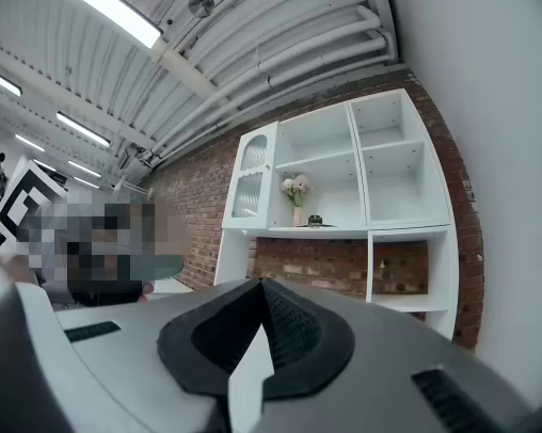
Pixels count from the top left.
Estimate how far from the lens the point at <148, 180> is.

326 centimetres.

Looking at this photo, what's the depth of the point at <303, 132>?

91 centimetres.

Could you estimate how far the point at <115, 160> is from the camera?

307 centimetres.

